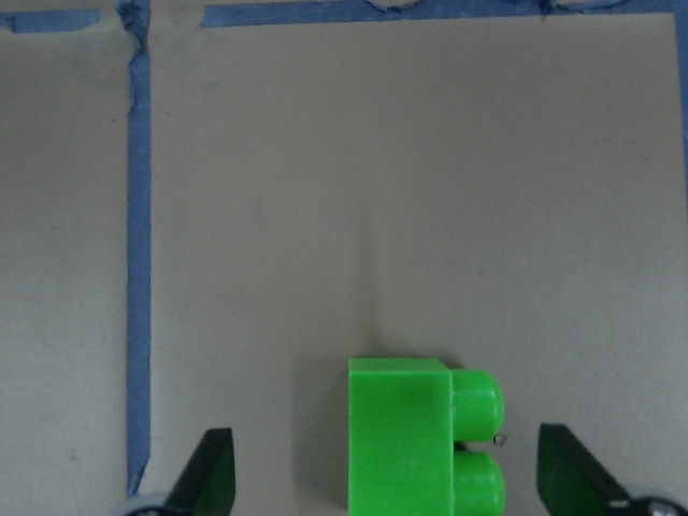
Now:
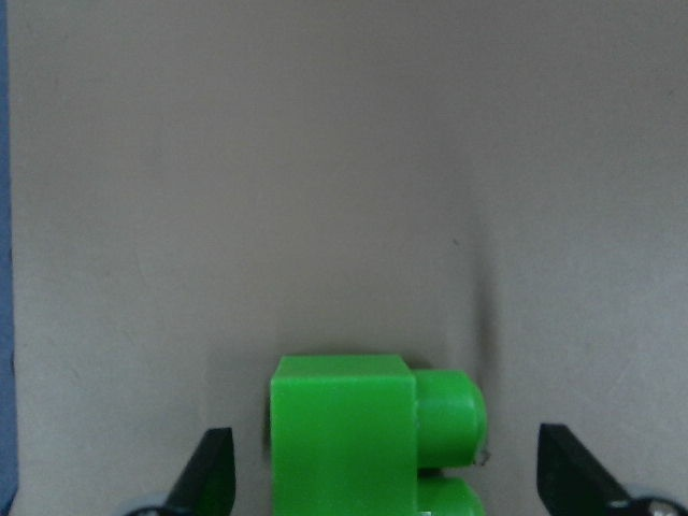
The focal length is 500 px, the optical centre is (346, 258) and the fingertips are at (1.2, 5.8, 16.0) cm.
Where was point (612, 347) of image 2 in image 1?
[601, 355]
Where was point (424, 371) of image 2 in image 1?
[457, 370]
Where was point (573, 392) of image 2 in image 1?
[571, 389]
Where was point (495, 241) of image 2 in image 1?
[509, 272]
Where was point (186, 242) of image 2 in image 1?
[279, 271]
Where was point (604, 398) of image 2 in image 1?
[596, 394]
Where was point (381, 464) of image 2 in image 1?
[428, 437]
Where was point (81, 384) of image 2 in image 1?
[200, 379]
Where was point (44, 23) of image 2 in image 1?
[178, 110]
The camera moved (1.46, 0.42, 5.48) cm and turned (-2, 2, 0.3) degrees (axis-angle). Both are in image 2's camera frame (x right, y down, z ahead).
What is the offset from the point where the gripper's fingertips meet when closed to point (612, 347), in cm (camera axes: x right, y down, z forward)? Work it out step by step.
In image 1: (601, 355)
Lens distortion: small
Without the rotation = (601, 355) rotated by (2, -2, -0.3) degrees = (578, 334)
Shift in x = 578 - 612 = -34 px
Pixels from centre = 578 - 346 = 232 px
Depth = (focal length * move right - pixels from centre * move ahead) / shift = (500 * 1.46 - 232 * 5.48) / (-34) = (730 - 1271.36) / (-34) = -541.36 / (-34) = 15.9 cm
Right of the camera = (x - centre x) * depth / focal length = (612 - 346) * 15.9 / 500 = 8.5 cm
Down from the camera = (y - centre y) * depth / focal length = (347 - 258) * 15.9 / 500 = 2.8 cm
Offset = (right, down, depth) - fingertips = (8.5, 2.8, 15.9) - (1.2, 5.8, 16.0) = (7.3, -3.0, -0.1) cm
Between the fingers? no
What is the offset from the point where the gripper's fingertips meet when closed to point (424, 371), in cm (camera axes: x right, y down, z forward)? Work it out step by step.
In image 1: (457, 370)
Lens distortion: small
Without the rotation = (457, 370) rotated by (2, -2, -0.3) degrees = (439, 351)
Shift in y = 351 - 371 = -20 px
Pixels from centre = 351 - 258 = 93 px
Depth = (focal length * move down - pixels from centre * move ahead) / shift = (500 * 0.42 - 93 * 5.48) / (-20) = (210 - 509.64) / (-20) = -299.64 / (-20) = 15.0 cm
Right of the camera = (x - centre x) * depth / focal length = (424 - 346) * 15.0 / 500 = 2.3 cm
Down from the camera = (y - centre y) * depth / focal length = (371 - 258) * 15.0 / 500 = 3.4 cm
Offset = (right, down, depth) - fingertips = (2.3, 3.4, 15.0) - (1.2, 5.8, 16.0) = (1.1, -2.4, -1.0) cm
Between the fingers? no
